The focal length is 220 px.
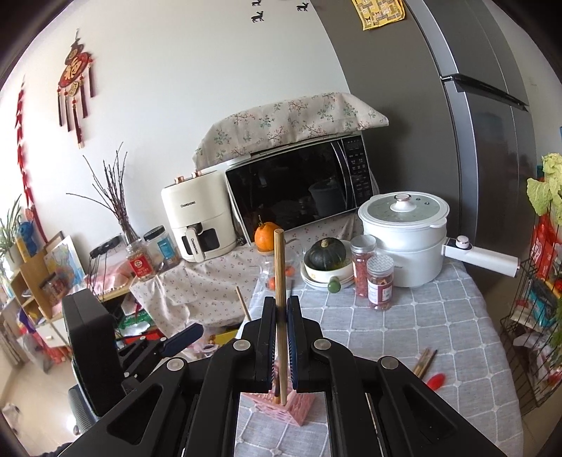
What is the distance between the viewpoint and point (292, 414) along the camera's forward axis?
24.1 centimetres

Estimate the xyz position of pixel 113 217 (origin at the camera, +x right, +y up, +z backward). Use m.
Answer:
(-0.874, 0.156, -0.858)

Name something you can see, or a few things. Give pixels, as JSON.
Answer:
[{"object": "long round-handled utensil", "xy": [280, 281]}]

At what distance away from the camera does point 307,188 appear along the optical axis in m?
0.653

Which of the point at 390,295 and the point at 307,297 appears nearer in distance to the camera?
the point at 390,295

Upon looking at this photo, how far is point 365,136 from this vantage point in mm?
851

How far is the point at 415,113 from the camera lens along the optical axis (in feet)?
1.635

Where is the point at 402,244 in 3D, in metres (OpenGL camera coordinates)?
(0.254, 0.007, -0.412)

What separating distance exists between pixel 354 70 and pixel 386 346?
39.76 inches

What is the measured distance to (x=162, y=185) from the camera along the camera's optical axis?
855mm

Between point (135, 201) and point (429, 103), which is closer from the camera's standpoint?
point (429, 103)

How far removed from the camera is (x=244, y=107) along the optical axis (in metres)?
0.787

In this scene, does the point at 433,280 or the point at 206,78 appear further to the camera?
the point at 206,78

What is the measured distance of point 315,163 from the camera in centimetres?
61.9

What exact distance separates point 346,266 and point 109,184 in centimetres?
101.7

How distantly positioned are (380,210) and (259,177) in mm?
349

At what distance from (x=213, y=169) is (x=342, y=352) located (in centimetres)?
79.4

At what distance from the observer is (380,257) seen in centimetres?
42.5
